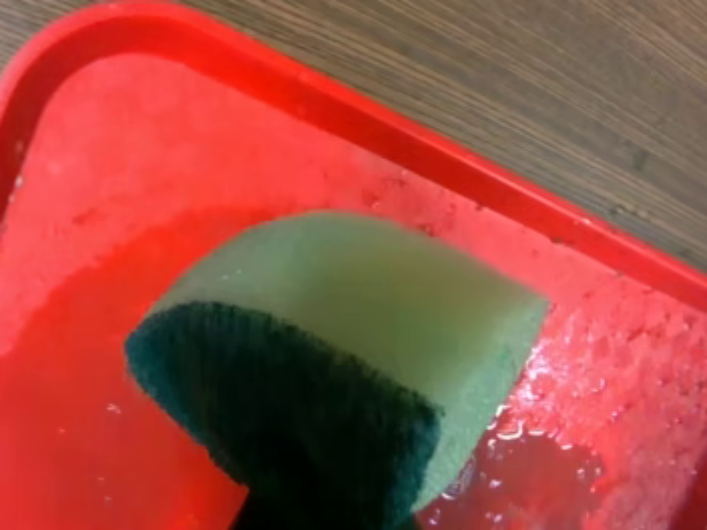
In terms of distance to the camera, between the point at (x=23, y=340) and the point at (x=434, y=73) the larger belongs to the point at (x=434, y=73).
Of the point at (x=107, y=432) and the point at (x=663, y=348), the more remote from the camera is the point at (x=663, y=348).
Seen from the camera, the point at (x=661, y=215) lies at a depth of 12.9 in.
For the point at (x=145, y=512) versus the point at (x=5, y=221), the deeper object is the point at (x=145, y=512).
The actual distance between the point at (x=145, y=512) and the point at (x=661, y=215) is close to 10.7 in.
